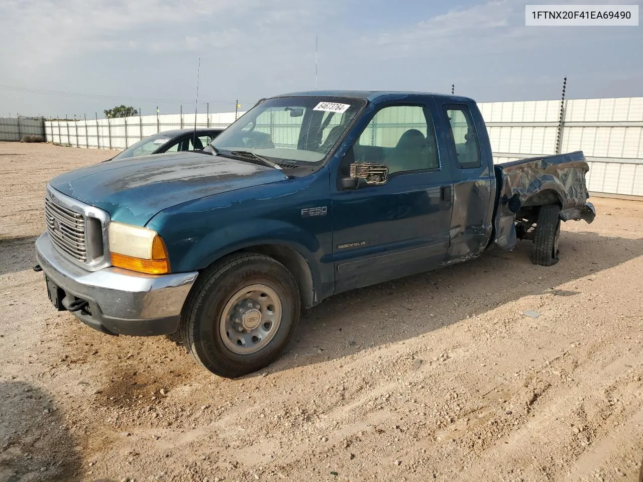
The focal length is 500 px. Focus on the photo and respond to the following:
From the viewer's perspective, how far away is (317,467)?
262 centimetres

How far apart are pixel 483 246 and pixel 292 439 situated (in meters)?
3.19

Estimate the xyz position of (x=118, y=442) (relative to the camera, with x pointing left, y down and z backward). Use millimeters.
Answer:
(1141, 1129, -2795)

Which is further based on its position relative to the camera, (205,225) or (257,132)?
(257,132)

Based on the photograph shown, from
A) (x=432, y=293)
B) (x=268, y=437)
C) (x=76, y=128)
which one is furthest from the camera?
(x=76, y=128)

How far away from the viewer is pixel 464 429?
116 inches

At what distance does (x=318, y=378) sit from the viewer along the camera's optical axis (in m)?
3.51

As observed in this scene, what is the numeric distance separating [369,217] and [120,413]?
2258 mm

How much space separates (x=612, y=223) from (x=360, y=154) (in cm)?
747

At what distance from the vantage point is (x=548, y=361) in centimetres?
379

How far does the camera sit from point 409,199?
427 cm

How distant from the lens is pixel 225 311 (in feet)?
10.9

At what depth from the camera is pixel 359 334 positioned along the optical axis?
4.21m

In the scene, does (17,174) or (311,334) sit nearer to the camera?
(311,334)

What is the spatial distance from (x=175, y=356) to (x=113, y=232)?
118 centimetres

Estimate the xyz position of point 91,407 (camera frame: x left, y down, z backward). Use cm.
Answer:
(143, 104, -310)

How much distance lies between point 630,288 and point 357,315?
3.21 metres

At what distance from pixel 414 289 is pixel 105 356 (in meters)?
3.06

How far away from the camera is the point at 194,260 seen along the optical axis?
310cm

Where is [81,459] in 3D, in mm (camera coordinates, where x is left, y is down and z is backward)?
(1267, 1155, -2629)

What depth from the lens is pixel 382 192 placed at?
407cm

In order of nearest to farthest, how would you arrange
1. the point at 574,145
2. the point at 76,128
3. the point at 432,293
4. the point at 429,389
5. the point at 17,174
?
the point at 429,389 → the point at 432,293 → the point at 574,145 → the point at 17,174 → the point at 76,128

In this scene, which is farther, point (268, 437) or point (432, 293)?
point (432, 293)
